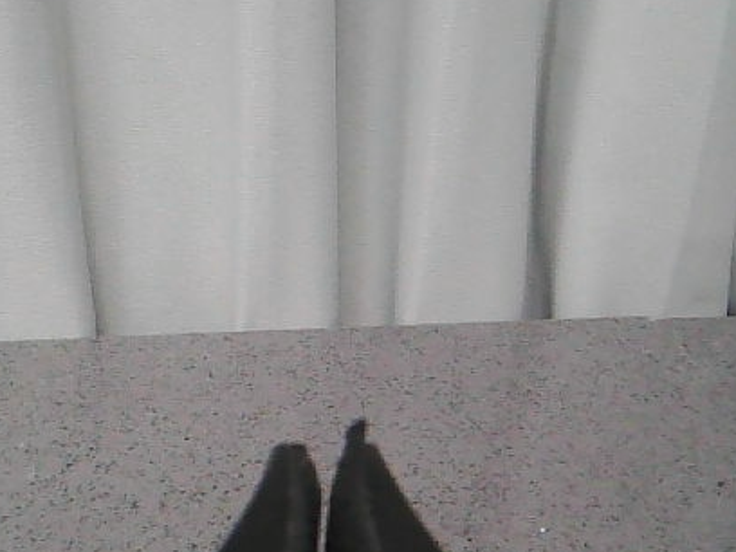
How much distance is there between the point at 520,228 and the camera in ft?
1.968

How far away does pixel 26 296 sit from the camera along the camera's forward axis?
0.544 metres

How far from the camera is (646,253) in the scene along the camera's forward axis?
0.614 m

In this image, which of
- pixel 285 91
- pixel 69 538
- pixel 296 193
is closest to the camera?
pixel 69 538

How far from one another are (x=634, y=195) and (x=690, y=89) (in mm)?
76

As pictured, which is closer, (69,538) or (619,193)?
(69,538)

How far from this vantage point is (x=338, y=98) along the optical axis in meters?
0.547

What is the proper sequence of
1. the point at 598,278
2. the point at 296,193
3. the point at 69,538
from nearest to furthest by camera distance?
the point at 69,538 < the point at 296,193 < the point at 598,278

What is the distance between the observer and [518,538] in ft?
1.417

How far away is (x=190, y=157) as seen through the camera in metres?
0.543

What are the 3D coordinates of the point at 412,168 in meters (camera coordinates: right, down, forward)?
(0.028, -0.067, 0.557)

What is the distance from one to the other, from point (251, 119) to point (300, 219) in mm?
74

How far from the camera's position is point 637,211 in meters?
0.599

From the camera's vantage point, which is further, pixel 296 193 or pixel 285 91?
pixel 296 193

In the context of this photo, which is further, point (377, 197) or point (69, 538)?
point (377, 197)

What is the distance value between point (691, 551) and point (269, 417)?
0.224 metres

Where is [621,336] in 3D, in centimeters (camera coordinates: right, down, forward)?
(17.1, 4.1, 61.3)

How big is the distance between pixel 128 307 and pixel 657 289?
363 millimetres

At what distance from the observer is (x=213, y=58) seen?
51.8 cm

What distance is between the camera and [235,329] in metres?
0.587

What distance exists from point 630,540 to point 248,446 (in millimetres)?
197

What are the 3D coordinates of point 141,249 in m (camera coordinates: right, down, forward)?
(-0.148, -0.017, 0.574)

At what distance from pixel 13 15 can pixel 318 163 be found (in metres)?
0.188
